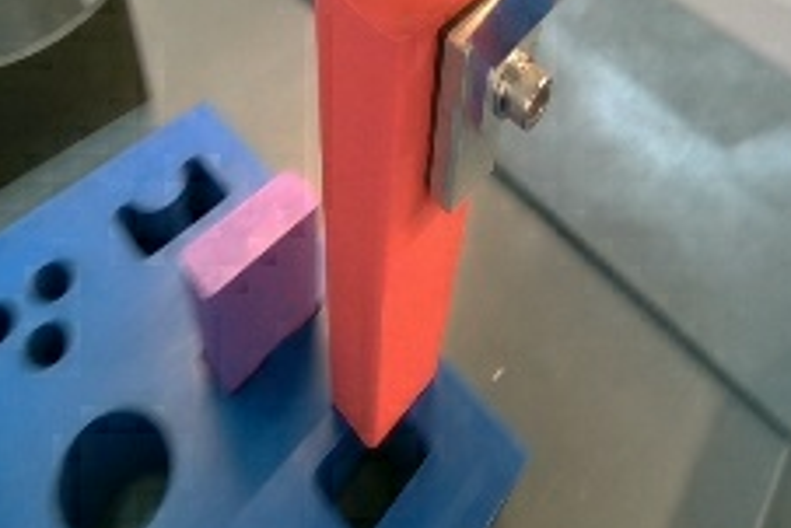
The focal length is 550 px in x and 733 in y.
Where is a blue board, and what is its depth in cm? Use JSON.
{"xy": [71, 368], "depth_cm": 22.8}
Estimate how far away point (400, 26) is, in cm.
10.8
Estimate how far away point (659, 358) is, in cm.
31.4
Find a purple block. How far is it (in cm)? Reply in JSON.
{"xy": [253, 277], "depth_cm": 20.4}
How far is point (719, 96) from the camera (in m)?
0.320
